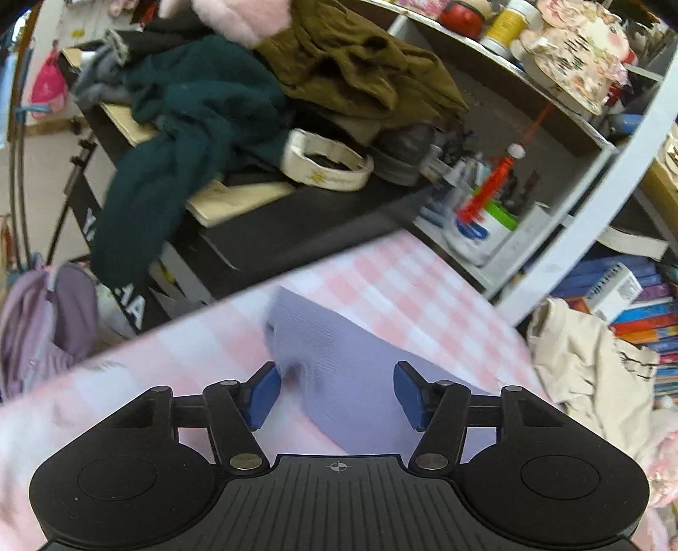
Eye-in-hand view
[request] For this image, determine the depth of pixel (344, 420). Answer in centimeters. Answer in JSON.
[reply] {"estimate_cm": 16.0}
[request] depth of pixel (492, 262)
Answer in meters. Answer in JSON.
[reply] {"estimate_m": 0.460}
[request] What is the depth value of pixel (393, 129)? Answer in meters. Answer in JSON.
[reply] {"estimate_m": 0.303}
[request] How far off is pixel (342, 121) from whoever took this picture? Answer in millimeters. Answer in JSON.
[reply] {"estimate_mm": 274}
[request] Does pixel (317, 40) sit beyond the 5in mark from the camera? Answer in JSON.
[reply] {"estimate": true}
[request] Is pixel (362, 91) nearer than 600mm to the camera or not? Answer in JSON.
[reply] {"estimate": true}
